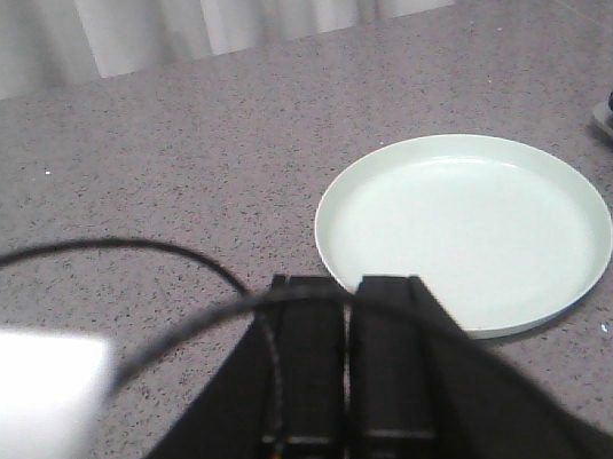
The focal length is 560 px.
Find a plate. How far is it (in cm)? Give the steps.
Pixel: (503, 230)
Edges: (334, 180), (600, 276)
Size in pixels = √((600 - 334)² + (276 - 180)²) = 283 px
True size ≈ 18.0 cm
Depth = focal length · true size / size in pixels = 560 · 18.0 / 283 = 35.6 cm
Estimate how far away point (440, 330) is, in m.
0.09
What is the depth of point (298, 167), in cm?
45.1
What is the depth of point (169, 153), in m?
0.49
